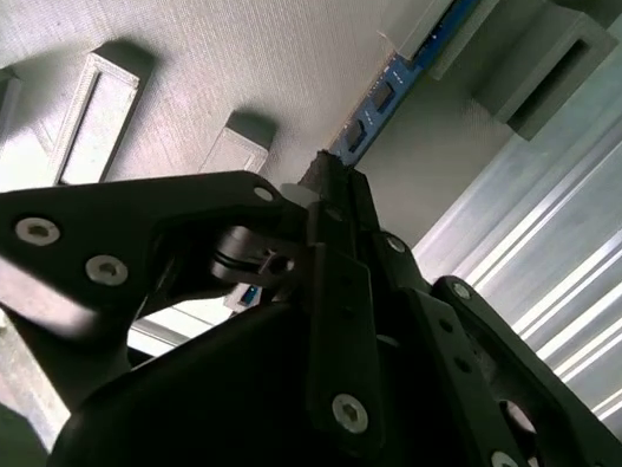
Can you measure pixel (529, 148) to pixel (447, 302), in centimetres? 9.0 centimetres
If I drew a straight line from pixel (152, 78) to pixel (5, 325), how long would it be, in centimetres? 10.8 centimetres
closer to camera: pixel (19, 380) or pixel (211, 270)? pixel (19, 380)
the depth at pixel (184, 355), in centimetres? 7.3 centimetres
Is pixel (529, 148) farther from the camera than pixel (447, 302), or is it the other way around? pixel (529, 148)
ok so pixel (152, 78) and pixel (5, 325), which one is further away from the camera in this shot pixel (152, 78)
